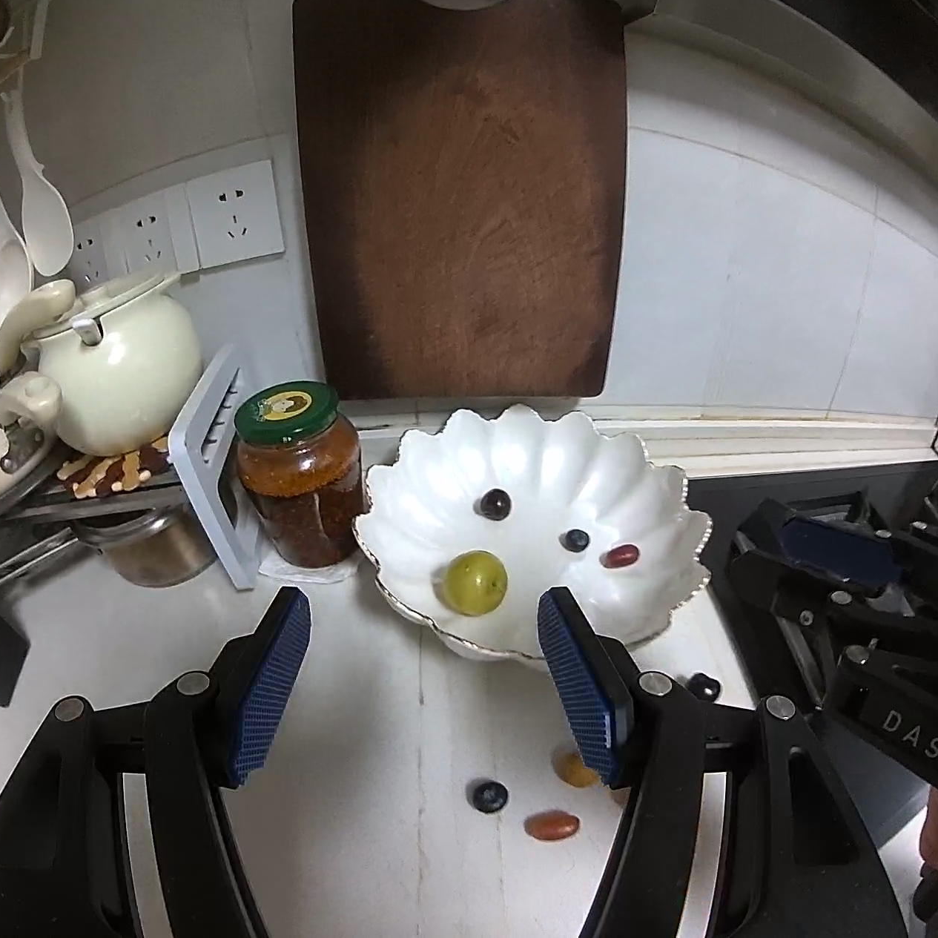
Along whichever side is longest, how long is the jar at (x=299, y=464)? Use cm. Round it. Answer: My estimate is 16 centimetres.
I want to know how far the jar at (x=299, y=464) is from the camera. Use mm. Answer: Close to 324 millimetres.
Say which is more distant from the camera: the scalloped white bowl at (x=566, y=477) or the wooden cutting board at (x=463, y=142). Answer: The scalloped white bowl is deeper.
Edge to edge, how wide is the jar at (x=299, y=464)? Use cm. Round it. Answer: The jar at (x=299, y=464): about 9 centimetres.
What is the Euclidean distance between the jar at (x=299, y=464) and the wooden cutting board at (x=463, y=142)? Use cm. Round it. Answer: Around 28 centimetres.
